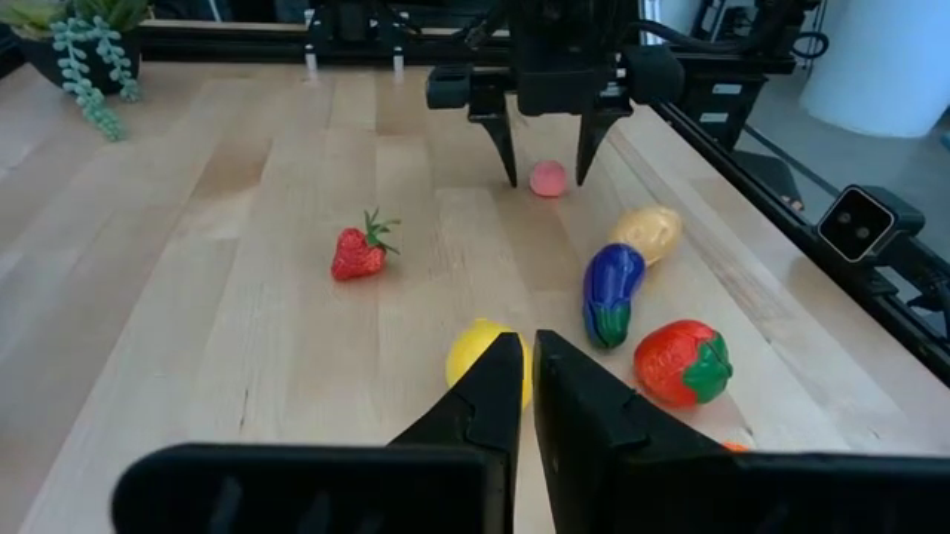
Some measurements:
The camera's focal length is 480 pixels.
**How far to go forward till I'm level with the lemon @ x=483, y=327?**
About 11.9 cm, forward only.

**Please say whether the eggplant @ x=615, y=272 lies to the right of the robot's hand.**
yes

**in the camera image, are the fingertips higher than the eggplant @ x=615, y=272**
No.

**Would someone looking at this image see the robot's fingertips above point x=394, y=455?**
Yes.

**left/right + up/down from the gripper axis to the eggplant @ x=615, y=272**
Shift 7.1 cm right and 4.4 cm down.

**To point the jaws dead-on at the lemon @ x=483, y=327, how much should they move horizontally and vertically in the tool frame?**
Shift 0.9 cm left and 5.2 cm down.

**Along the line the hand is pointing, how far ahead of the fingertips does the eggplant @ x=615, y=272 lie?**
Approximately 17.6 cm.

